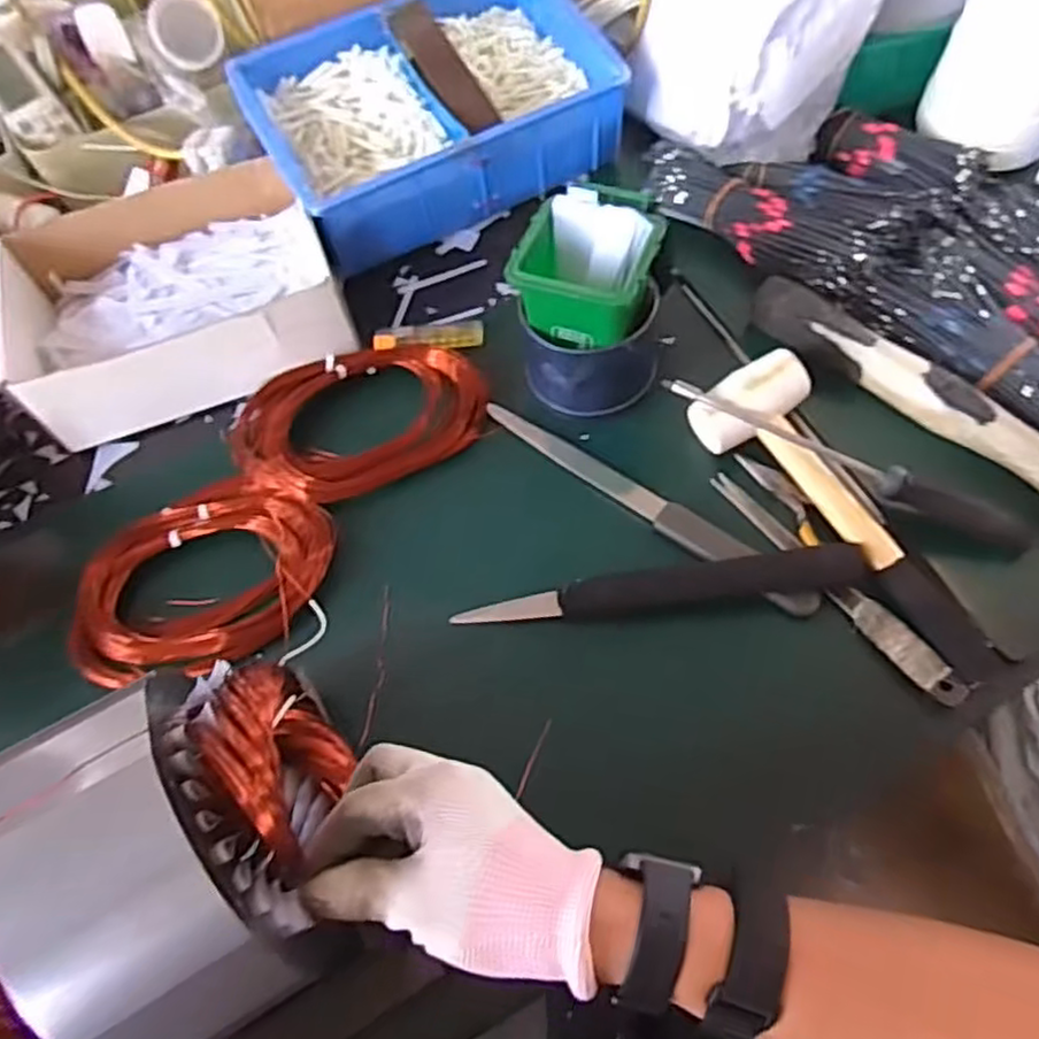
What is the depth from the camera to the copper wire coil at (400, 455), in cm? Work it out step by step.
Edges: (233, 462), (483, 378)
Actual size parallel to the image plane ≈ 19.9 cm
Apparent size = √((483 − 233)² + (462 − 378)²) = 264 px
Focal length ≈ 780 px
Distance = focal length × actual size ÷ apparent size = 780 × 19.9 ÷ 264 = 58.8 cm
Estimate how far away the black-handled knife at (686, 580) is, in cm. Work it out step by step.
Edges: (452, 617), (870, 561)
Actual size parallel to the image plane ≈ 27.8 cm
Apparent size = √((870 − 452)² + (617 − 561)²) = 422 px
Distance = focal length × actual size ÷ apparent size = 780 × 27.8 ÷ 422 = 51.4 cm
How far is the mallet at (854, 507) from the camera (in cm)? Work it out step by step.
Edges: (748, 363), (970, 691)
Actual size parallel to the image plane ≈ 26.3 cm
Apparent size = √((970 − 748)² + (691 − 363)²) = 396 px
Distance = focal length × actual size ÷ apparent size = 780 × 26.3 ÷ 396 = 51.8 cm
